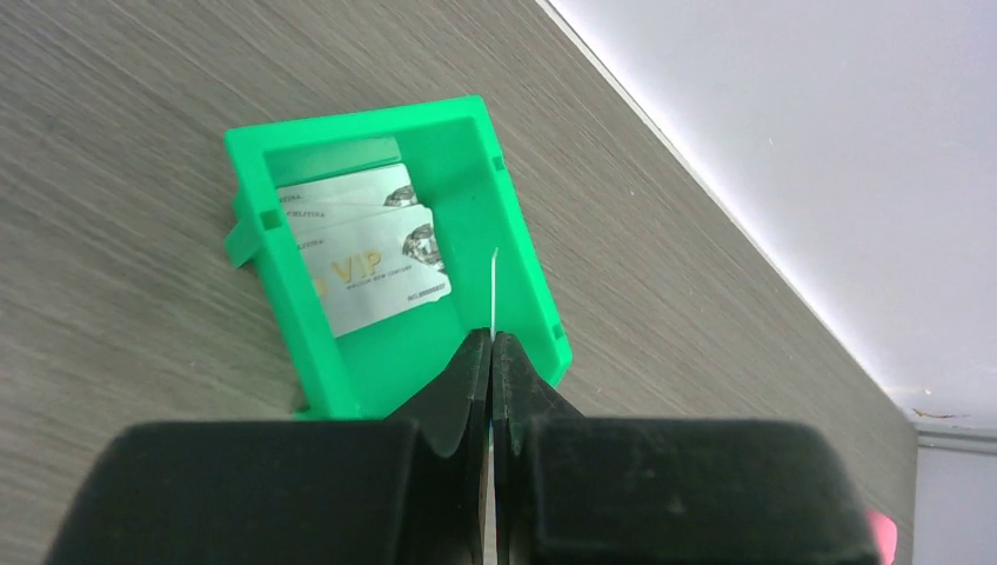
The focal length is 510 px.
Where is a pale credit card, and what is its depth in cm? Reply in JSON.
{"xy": [372, 256], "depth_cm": 27.3}
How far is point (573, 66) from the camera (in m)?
0.41
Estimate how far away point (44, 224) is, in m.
0.21
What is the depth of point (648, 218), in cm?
44.1
